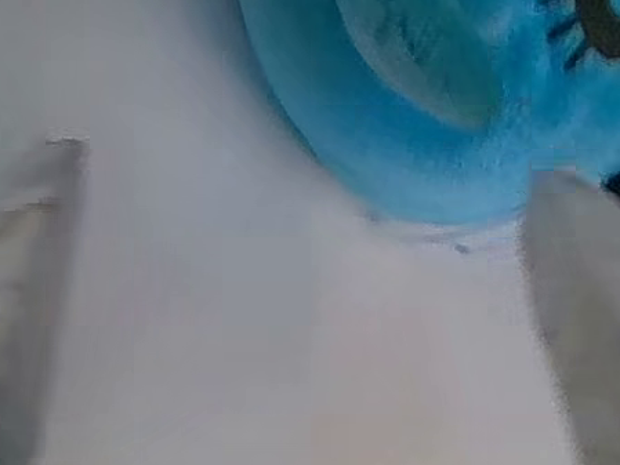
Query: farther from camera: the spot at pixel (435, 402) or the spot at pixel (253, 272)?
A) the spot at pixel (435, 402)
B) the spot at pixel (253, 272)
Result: A) the spot at pixel (435, 402)
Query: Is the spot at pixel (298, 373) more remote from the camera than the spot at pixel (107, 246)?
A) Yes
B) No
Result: A) Yes
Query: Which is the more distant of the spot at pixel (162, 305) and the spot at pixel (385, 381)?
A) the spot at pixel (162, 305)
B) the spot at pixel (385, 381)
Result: B) the spot at pixel (385, 381)
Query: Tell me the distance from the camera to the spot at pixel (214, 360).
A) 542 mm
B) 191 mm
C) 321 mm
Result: B) 191 mm
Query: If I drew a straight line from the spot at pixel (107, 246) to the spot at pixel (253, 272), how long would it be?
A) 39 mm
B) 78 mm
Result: A) 39 mm
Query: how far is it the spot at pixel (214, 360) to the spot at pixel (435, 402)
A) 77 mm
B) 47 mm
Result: A) 77 mm
